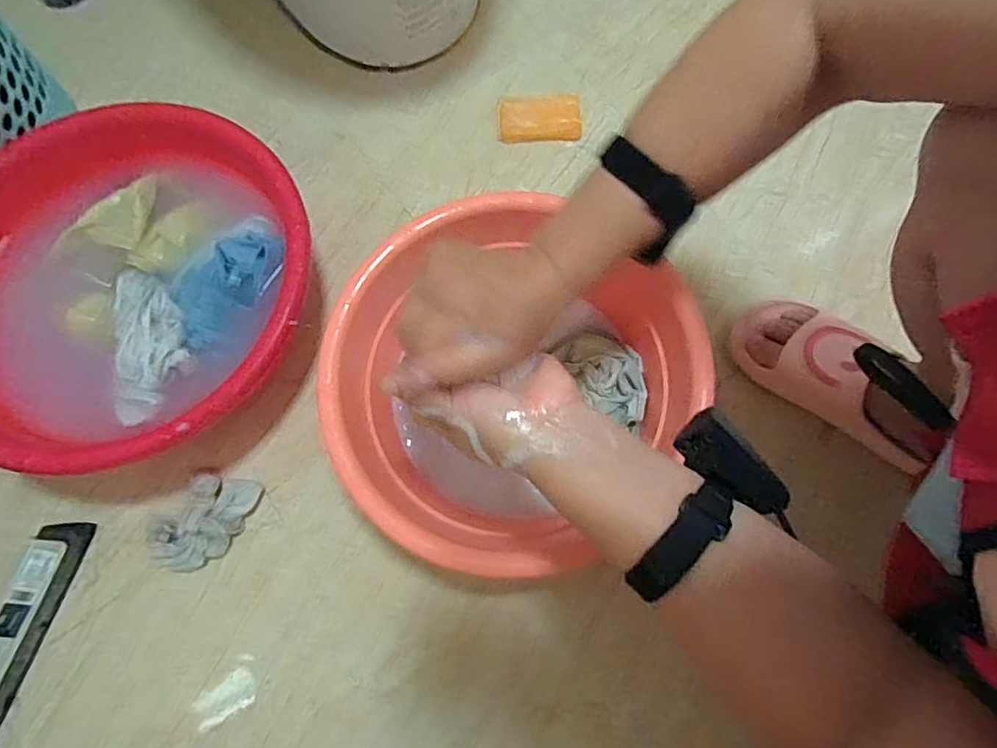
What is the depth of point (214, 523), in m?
0.562
